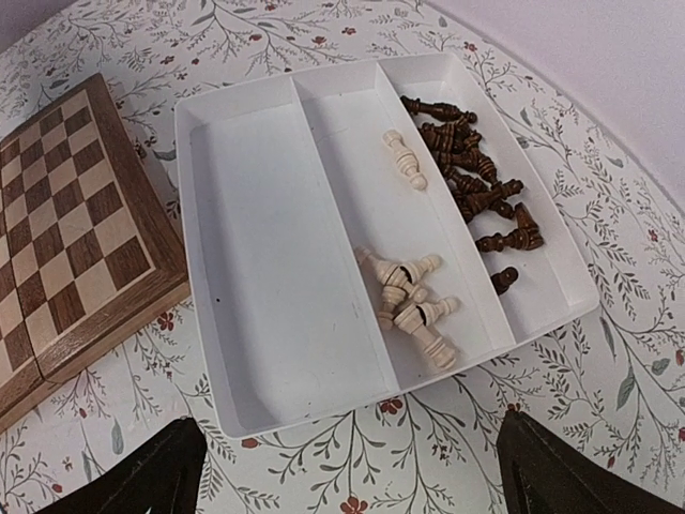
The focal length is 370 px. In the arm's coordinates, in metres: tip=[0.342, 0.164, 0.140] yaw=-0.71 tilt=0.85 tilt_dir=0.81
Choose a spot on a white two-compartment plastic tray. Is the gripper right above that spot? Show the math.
White two-compartment plastic tray: at (291, 181)
Where the gripper would land: (337, 421)
Gap right in the picture ≈ -0.035 m
Gap up in the picture ≈ 0.176 m
Picture right, in the arm's axes = (cos(yaw), sin(yaw)) = (cos(-0.71), sin(-0.71)) = (0.758, -0.652)
Picture up, in the arm's axes = (-sin(yaw), cos(yaw)) = (0.652, 0.758)
Move = gap right * picture right + gap up * picture up = -0.035 * (0.758, -0.652) + 0.176 * (0.652, 0.758) = (0.088, 0.156) m
Target = tip + move = (0.342, 0.164) + (0.088, 0.156) = (0.430, 0.320) m
Length of the move = sqrt(0.088^2 + 0.156^2) = 0.179 m
Lined up (within 0.02 m)? 0.179 >= 0.02, so no
